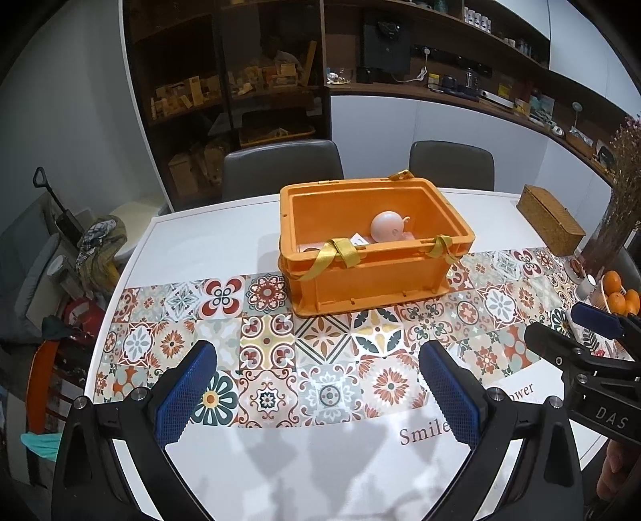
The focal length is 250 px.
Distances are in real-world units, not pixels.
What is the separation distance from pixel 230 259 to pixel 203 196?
2.890 feet

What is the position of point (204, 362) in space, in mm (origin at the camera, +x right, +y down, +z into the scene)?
(-52, 41, 99)

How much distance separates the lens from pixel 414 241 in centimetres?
31.7

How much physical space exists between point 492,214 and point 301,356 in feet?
2.243

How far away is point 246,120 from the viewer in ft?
3.835

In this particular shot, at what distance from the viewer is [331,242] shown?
312 mm

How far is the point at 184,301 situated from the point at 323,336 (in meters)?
0.288

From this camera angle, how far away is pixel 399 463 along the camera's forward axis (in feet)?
0.815

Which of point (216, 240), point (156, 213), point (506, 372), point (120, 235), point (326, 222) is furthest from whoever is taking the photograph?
point (156, 213)

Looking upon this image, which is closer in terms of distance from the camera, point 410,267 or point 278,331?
point 410,267

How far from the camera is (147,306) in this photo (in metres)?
0.437

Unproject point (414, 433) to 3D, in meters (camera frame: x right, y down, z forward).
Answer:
(0.137, 0.227, 0.276)

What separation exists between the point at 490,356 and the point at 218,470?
473mm

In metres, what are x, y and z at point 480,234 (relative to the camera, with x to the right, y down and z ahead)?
(0.431, -0.101, 0.543)

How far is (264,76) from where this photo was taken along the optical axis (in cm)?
90.7

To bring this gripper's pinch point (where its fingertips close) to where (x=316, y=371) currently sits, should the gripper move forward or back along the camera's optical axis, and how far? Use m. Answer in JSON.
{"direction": "forward", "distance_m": 0.220}

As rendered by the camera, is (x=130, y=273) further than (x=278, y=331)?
Yes

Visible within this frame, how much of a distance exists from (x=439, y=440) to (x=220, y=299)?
44.7cm

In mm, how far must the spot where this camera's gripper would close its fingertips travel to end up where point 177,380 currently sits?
76

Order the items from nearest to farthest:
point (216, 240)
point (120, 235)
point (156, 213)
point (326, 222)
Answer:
point (326, 222), point (216, 240), point (120, 235), point (156, 213)

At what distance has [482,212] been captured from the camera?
0.611 metres

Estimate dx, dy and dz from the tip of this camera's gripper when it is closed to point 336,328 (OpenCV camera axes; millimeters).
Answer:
(32, 57, 267)

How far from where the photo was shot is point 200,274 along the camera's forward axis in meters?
0.492

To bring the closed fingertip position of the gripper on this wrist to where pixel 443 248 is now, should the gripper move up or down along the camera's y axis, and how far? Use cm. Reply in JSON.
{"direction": "up", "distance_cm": 6.9}

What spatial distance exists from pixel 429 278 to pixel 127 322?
612 mm

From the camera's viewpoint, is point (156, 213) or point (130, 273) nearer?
point (130, 273)

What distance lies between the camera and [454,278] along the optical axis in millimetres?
454
